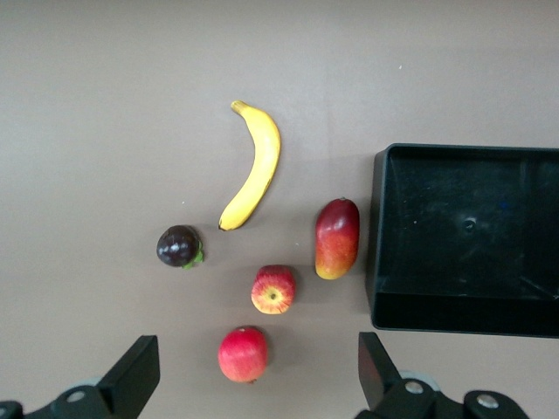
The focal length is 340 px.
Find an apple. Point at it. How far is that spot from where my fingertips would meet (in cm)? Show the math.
Where the fingertips would meet: at (260, 341), depth ≈ 16.4 cm
Apple: at (273, 288), depth ≈ 47.9 cm
Ahead = object depth - fingertip depth = 47.9 - 16.4 = 31.5 cm
Right of the fingertips ≈ -0.2 cm
Down from the fingertips ≈ 4.4 cm
Distance = √(ahead² + right² + down²) = √(31.5² + (-0.2)² + 4.4²) = 31.8 cm
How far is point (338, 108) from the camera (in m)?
0.49
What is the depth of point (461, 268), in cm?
52.3
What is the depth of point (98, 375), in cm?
59.5
